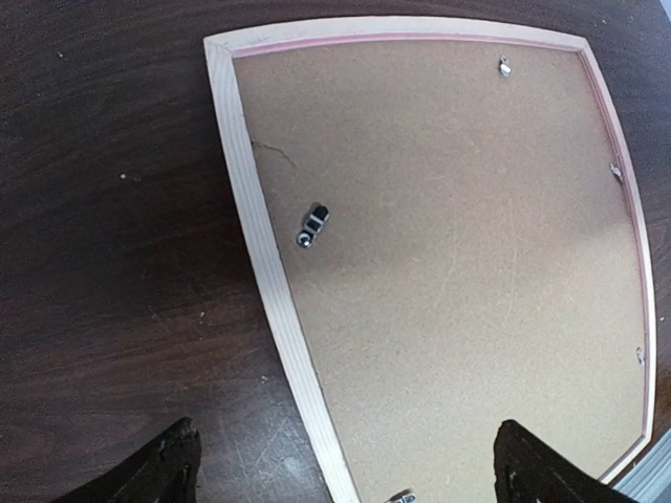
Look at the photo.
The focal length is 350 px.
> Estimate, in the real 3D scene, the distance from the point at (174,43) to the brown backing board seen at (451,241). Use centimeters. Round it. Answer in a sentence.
The distance from the point at (174,43) to the brown backing board seen at (451,241) is 21 centimeters.
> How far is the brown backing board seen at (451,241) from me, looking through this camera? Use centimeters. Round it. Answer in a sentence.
Looking through the camera, the brown backing board seen at (451,241) is about 21 centimeters away.
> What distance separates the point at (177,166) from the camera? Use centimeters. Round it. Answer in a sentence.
The depth of the point at (177,166) is 18 centimeters.
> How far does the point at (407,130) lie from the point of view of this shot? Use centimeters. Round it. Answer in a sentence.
In camera coordinates, the point at (407,130) has a depth of 20 centimeters.
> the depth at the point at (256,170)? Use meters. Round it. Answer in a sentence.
The camera sees the point at (256,170) at a depth of 0.18 meters.
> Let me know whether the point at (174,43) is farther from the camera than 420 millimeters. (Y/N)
N
